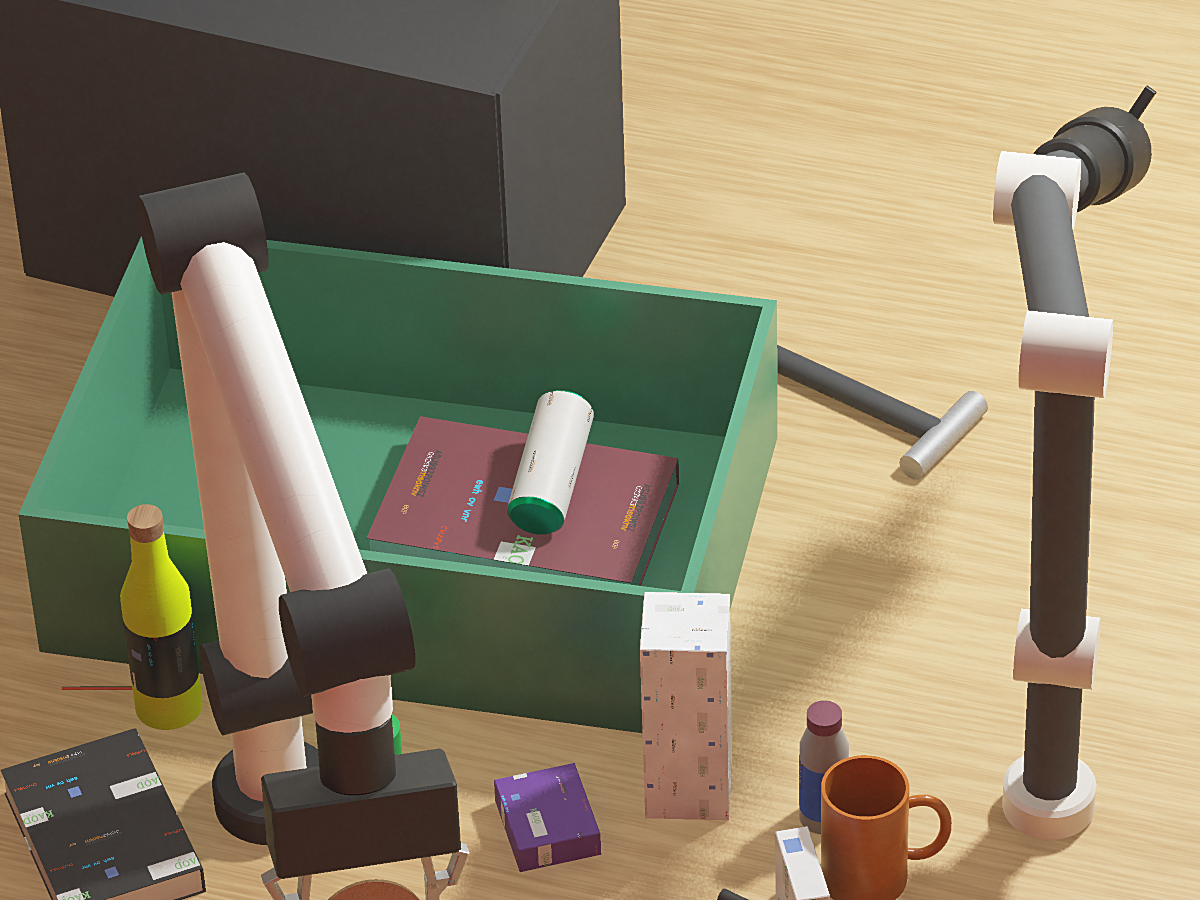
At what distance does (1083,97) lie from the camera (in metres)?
4.769

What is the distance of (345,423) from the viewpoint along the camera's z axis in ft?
14.541

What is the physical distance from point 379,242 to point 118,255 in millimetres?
296

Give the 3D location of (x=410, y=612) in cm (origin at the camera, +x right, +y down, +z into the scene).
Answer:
(-16.5, 14.1, 408.6)

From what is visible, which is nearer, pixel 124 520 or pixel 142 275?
pixel 124 520

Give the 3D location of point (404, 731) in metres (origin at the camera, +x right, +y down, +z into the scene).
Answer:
(-0.172, 0.248, 4.136)

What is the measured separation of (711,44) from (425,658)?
3.225ft

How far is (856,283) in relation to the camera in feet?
14.978

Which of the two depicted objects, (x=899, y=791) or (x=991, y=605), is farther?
(x=991, y=605)

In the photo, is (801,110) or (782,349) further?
(801,110)

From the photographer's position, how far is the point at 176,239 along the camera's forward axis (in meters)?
3.648

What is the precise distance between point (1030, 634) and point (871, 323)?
0.694 metres

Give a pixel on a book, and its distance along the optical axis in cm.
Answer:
(474, 491), 430.9 cm

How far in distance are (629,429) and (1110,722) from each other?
57.4 cm

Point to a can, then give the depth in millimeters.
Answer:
(550, 462), 4249 millimeters

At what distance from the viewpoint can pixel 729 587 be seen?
4216 millimetres

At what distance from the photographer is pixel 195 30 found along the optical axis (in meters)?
4.306

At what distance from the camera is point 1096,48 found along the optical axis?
482.8 cm

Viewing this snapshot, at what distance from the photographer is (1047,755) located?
13.023ft
